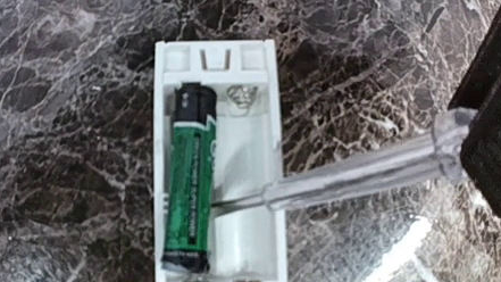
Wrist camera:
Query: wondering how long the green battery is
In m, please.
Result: about 0.041 metres
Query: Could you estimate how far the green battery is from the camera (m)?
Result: about 0.086 metres
